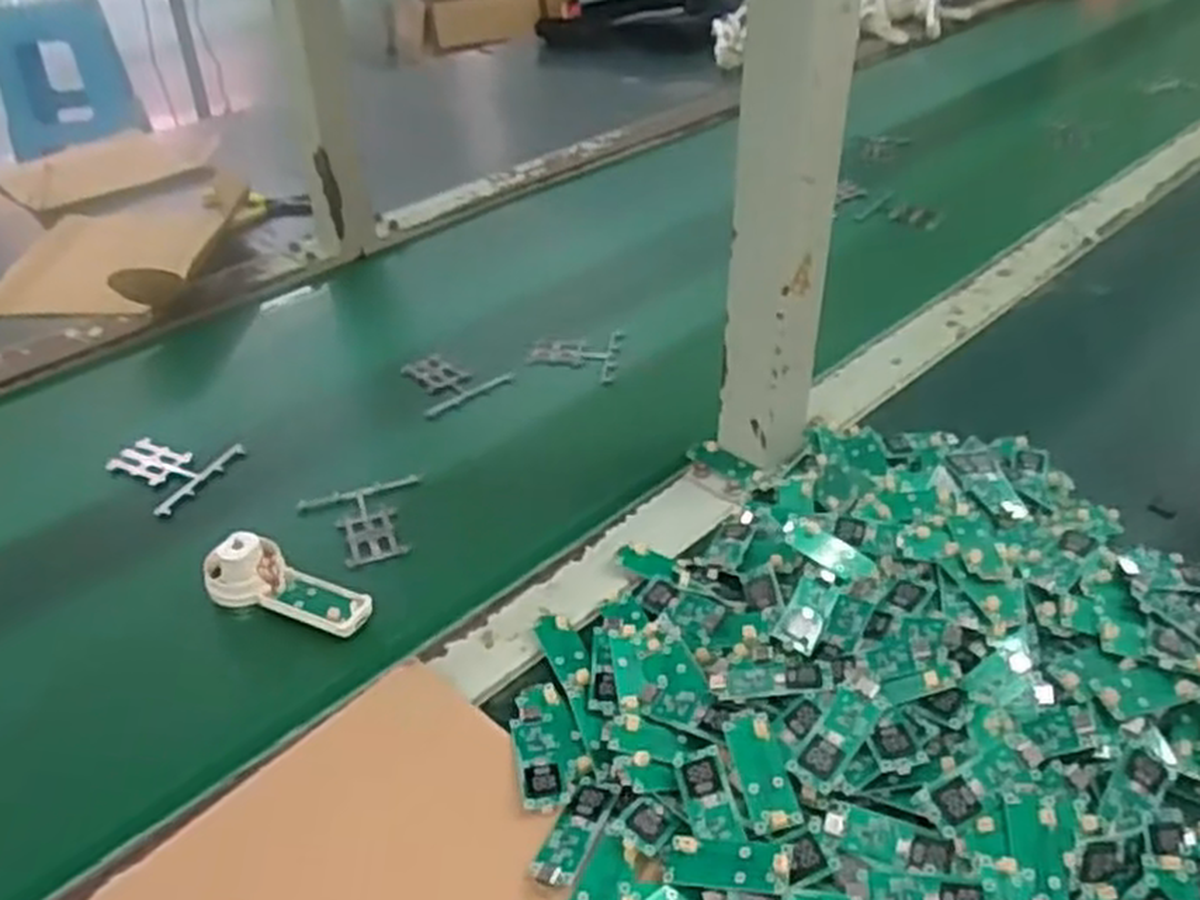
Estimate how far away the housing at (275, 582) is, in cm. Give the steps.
Edges: (203, 561), (373, 605)
Real size: about 9.1 cm
Size in pixels = sqrt((373 - 203)^2 + (605 - 561)^2) = 176 px
Focal length: about 980 px
Distance from the camera = focal length * real size / size in pixels = 980 * 9.1 / 176 = 50.7 cm
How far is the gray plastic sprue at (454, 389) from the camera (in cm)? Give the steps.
Edges: (423, 416), (513, 373)
Real size: about 7.0 cm
Size in pixels = sqrt((513 - 423)^2 + (416 - 373)^2) = 100 px
Distance from the camera = focal length * real size / size in pixels = 980 * 7.0 / 100 = 68.6 cm
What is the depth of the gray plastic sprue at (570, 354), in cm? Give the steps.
Edges: (532, 347), (617, 371)
Real size: about 6.5 cm
Size in pixels = sqrt((617 - 532)^2 + (371 - 347)^2) = 88 px
Distance from the camera = focal length * real size / size in pixels = 980 * 6.5 / 88 = 72.4 cm
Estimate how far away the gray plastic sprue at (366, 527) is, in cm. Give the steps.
Edges: (296, 509), (421, 480)
Real size: about 7.4 cm
Size in pixels = sqrt((421 - 296)^2 + (509 - 480)^2) = 128 px
Distance from the camera = focal length * real size / size in pixels = 980 * 7.4 / 128 = 56.7 cm
